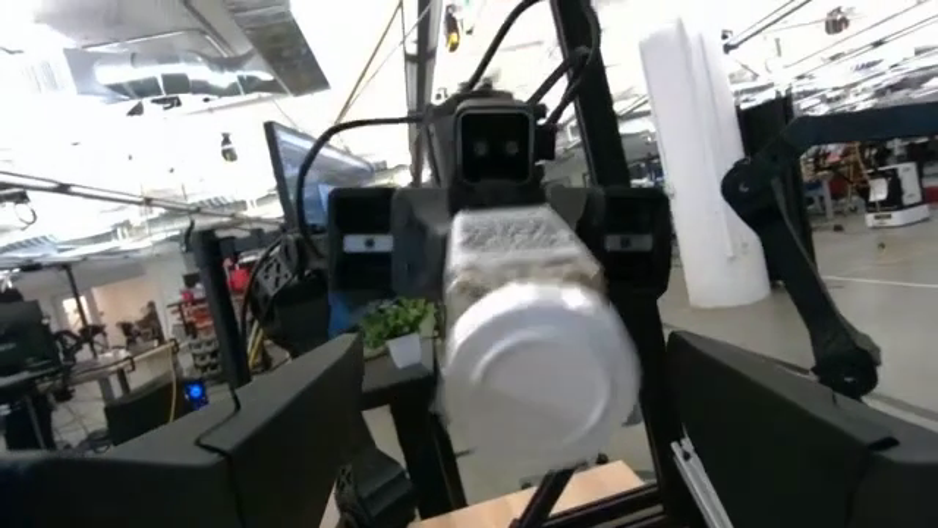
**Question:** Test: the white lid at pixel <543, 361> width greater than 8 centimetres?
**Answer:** Nope.

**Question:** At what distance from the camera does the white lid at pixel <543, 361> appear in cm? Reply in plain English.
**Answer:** Approximately 10.1 centimetres.

